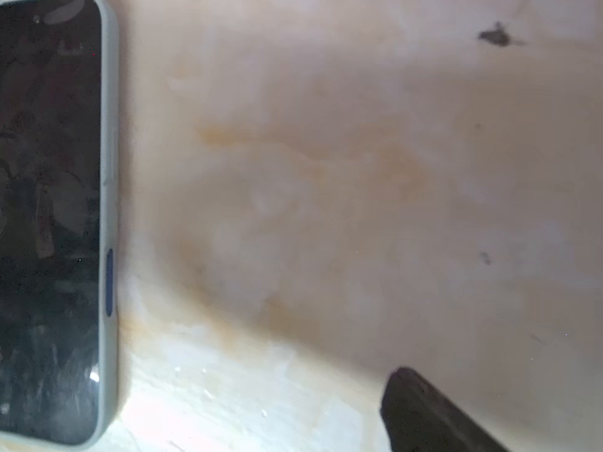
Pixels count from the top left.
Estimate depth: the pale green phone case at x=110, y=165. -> 13.0 cm
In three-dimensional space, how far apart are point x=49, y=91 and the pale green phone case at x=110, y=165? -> 3.5 cm
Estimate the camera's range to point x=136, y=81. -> 13.5 cm
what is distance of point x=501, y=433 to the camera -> 14.2 cm
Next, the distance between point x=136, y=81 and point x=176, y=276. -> 6.7 cm
